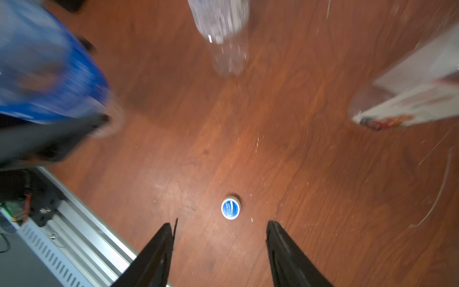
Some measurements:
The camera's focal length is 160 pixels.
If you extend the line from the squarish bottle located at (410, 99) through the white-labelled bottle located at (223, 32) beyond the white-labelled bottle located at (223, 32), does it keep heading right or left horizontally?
Left
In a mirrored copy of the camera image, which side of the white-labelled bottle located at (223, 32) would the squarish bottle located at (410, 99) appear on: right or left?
Left
